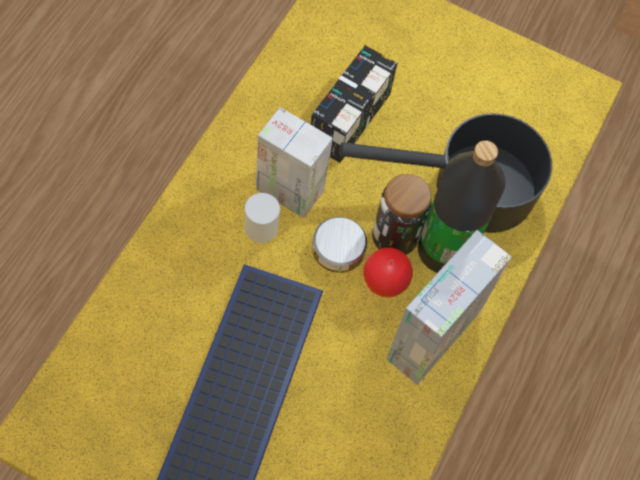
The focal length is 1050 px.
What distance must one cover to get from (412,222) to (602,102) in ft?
1.62

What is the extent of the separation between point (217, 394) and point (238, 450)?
0.09 metres

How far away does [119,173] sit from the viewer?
8.575ft

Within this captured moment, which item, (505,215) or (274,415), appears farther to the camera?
(505,215)

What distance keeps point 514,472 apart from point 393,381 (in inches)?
35.48

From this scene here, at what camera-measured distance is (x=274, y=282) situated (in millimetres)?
1615

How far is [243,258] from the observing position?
164.7cm

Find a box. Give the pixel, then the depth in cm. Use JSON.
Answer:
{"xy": [355, 99], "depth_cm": 167.8}

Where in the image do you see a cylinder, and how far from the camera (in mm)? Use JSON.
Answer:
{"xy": [261, 217], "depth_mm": 1604}

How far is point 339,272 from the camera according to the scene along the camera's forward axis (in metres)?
1.64

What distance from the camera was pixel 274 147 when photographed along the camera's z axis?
61.06 inches

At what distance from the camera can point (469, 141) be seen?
68.70 inches

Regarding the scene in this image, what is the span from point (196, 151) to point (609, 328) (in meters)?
1.26

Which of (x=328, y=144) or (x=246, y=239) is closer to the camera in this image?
(x=328, y=144)

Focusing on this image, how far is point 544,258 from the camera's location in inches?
102.23

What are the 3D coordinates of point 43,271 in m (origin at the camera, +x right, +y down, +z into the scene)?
(-0.653, 0.074, 2.486)

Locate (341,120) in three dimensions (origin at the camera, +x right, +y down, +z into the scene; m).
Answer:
(0.034, -0.188, 1.659)

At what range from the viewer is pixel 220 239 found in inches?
65.31

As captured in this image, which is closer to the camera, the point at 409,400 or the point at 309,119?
the point at 409,400
